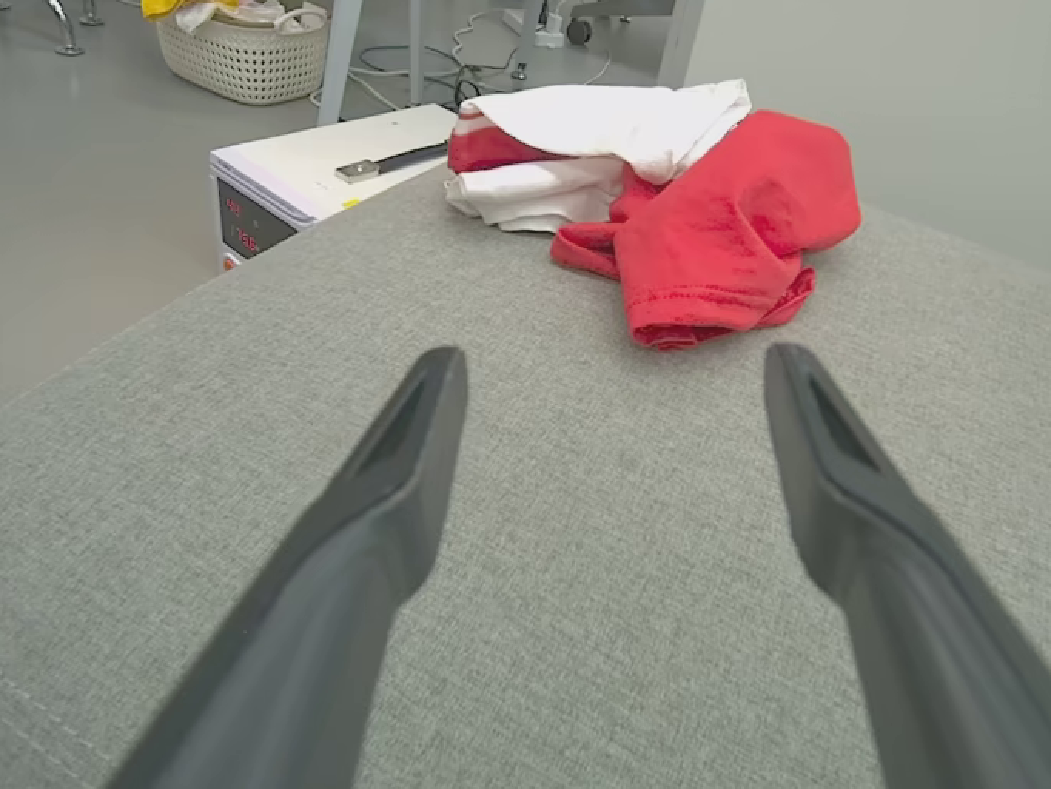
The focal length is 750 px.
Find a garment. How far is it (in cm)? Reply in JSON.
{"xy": [703, 242], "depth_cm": 31.5}
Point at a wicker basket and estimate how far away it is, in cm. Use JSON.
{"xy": [251, 62], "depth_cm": 127.4}
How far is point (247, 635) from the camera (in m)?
0.065
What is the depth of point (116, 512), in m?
0.238
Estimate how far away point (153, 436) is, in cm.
26.1
